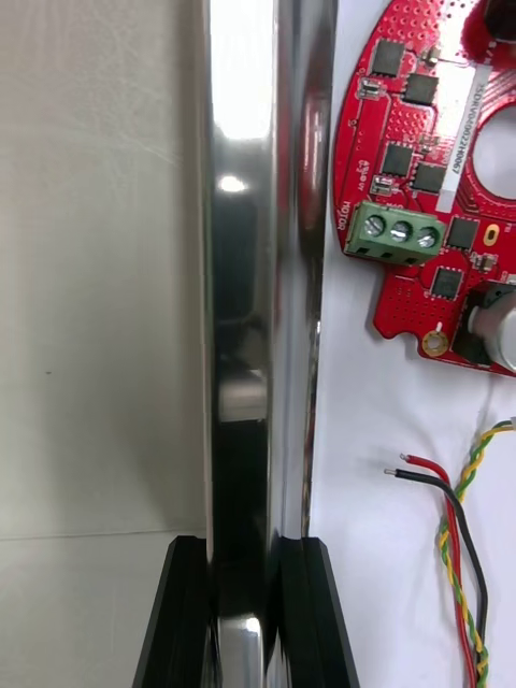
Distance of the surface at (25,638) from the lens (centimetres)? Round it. Roughly 12 cm.
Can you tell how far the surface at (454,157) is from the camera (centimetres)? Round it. Depth: 9 cm.
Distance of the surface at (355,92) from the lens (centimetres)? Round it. It's about 9 cm away.
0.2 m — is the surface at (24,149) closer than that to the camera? yes
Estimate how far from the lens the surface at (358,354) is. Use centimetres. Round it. 11 cm, roughly.
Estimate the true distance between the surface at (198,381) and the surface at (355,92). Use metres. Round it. Best guess: 0.07 m.
